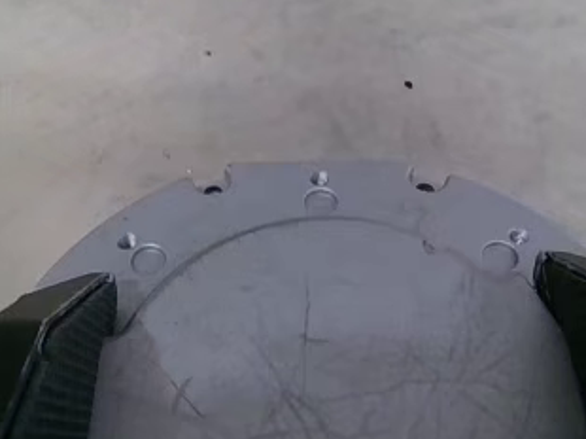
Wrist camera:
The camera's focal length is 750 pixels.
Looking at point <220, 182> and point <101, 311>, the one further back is point <220, 182>.
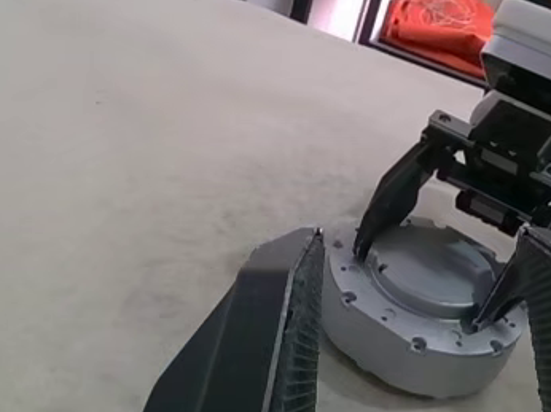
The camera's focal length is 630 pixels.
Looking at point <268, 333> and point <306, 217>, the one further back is point <306, 217>.
